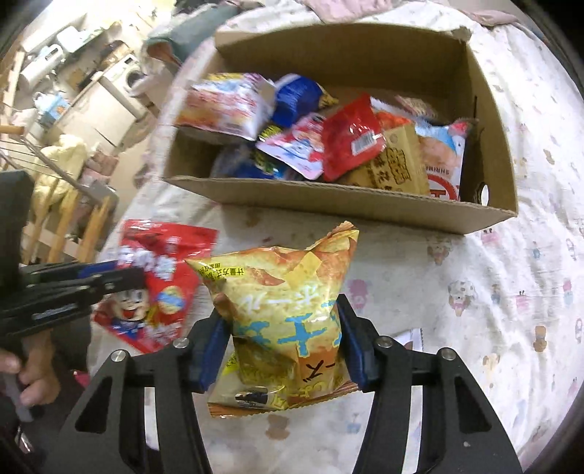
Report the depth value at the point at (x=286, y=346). 80 millimetres
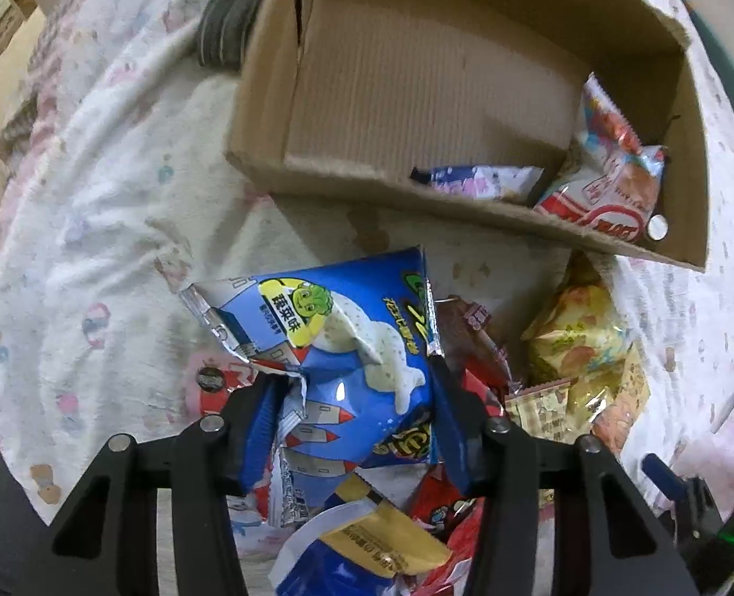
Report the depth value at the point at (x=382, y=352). 89 millimetres
